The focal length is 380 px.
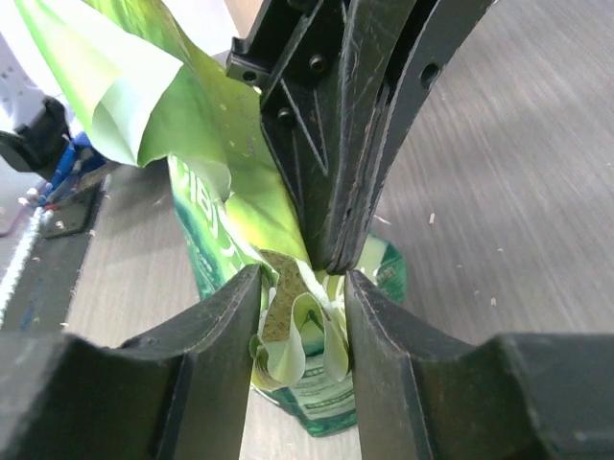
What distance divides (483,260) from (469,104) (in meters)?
0.20

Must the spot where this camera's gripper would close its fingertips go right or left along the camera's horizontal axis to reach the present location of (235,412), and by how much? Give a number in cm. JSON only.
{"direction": "left", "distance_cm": 1.7}

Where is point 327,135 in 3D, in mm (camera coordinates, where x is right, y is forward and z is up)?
(7, 146, 37)

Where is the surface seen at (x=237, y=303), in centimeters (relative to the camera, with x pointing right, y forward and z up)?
(-2.0, 10.5, -2.1)

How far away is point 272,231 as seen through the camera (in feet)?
0.48

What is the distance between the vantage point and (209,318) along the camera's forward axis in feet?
0.30

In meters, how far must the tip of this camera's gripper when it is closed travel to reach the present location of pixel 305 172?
0.04

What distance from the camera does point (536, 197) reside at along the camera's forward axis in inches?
13.18

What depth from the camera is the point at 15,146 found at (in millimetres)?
445

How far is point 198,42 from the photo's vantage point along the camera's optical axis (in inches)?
28.30

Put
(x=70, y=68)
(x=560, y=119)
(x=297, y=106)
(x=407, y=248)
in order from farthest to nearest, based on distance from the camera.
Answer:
1. (x=560, y=119)
2. (x=407, y=248)
3. (x=297, y=106)
4. (x=70, y=68)

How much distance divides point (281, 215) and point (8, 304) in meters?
0.50

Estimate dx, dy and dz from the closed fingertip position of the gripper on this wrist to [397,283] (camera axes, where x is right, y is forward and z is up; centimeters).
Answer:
(5.3, 6.2, -1.2)

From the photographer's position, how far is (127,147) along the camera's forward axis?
12.3 centimetres

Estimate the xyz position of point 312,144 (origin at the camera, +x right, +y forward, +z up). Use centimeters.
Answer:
(0.2, 15.0, 3.4)

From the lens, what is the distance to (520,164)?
0.36 m

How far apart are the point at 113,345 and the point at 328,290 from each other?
33.3 cm

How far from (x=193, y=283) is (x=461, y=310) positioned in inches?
10.49

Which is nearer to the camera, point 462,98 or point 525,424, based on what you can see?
point 525,424

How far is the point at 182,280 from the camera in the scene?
0.41 meters

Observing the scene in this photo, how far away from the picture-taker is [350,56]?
0.401ft

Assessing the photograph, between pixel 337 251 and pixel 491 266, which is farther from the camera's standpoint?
pixel 491 266

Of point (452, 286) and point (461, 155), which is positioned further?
point (461, 155)

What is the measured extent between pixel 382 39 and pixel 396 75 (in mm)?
14

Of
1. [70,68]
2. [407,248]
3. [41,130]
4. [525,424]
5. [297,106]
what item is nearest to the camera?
[525,424]

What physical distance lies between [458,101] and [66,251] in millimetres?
527

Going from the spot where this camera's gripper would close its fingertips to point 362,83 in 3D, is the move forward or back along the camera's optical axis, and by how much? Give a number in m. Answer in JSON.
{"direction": "back", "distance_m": 0.022}
